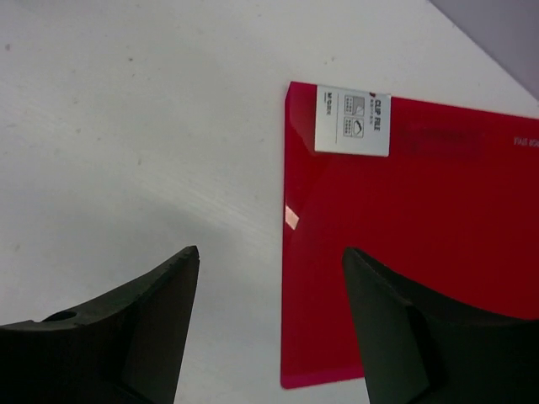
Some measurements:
measured fingertip distance to the red translucent folder (cm): 23.2
